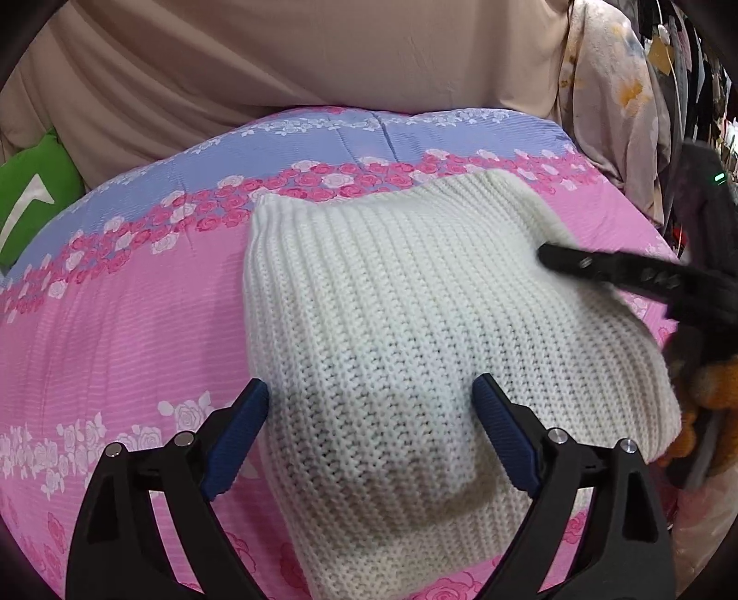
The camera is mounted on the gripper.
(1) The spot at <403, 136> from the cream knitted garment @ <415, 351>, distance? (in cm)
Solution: In the real scene, the spot at <403, 136> and the cream knitted garment @ <415, 351> are separated by 40.3 cm, point to point.
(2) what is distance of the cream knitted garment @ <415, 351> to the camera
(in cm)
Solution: From the lens, the cream knitted garment @ <415, 351> is about 11.6 cm away.
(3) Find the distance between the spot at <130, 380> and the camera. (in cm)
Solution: Relative to the camera, the spot at <130, 380> sits at a depth of 15.3 cm.
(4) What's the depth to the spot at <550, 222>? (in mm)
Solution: Looking through the camera, the spot at <550, 222> is about 163 mm away.
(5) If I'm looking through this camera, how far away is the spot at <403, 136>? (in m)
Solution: The spot at <403, 136> sits 0.399 m from the camera.
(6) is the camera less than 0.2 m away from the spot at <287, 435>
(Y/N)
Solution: Y
